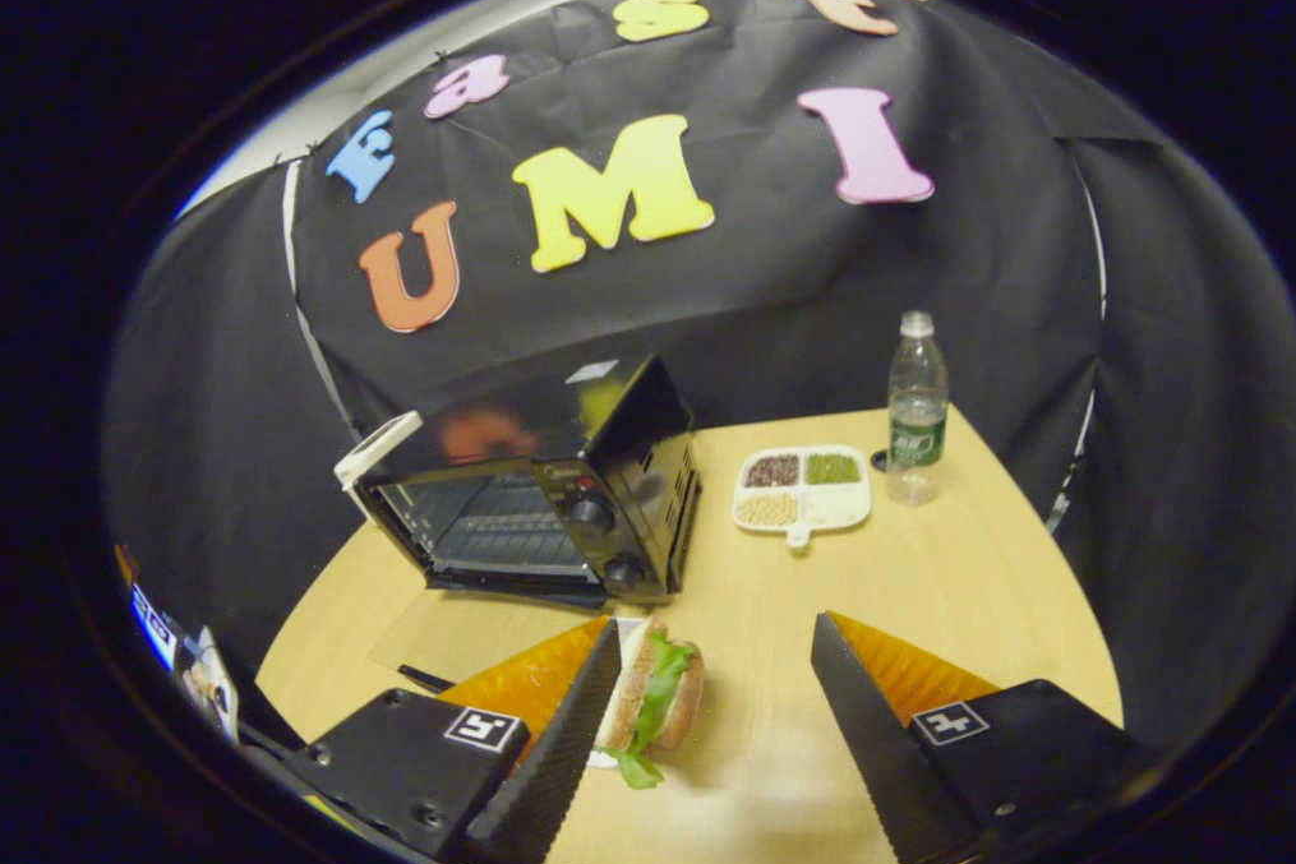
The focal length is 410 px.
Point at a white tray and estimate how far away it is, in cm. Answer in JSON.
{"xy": [831, 506], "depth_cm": 44.0}
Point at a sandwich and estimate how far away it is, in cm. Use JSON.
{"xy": [650, 710], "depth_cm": 18.5}
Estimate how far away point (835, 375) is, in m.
0.69
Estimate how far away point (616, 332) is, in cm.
67.8
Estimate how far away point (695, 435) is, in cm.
71.1
